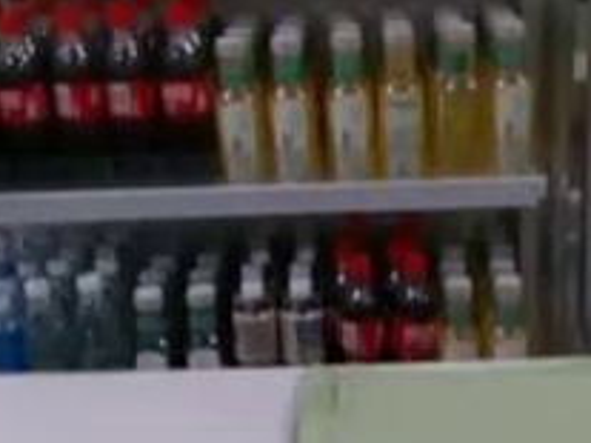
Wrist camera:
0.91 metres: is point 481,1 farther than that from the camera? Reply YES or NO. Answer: YES
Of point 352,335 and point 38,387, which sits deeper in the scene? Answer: point 352,335
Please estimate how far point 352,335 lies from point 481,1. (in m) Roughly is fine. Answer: roughly 0.6 metres
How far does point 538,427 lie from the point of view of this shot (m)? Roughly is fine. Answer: roughly 0.5 metres
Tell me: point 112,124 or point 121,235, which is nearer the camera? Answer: point 112,124
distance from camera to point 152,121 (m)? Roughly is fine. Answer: roughly 1.3 metres
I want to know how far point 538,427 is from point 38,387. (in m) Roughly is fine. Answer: roughly 0.3 metres
